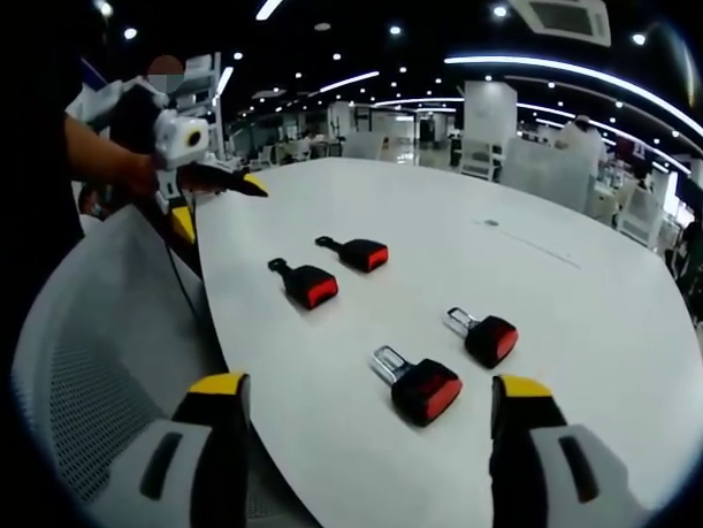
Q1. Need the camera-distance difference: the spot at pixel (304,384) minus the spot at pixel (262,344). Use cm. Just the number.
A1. -4.5

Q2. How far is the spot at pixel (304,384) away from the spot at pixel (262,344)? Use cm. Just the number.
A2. 7.5

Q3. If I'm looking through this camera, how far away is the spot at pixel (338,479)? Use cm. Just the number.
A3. 12.7

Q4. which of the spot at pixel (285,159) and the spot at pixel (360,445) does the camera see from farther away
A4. spot at pixel (285,159)

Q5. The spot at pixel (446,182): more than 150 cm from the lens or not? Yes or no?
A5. no

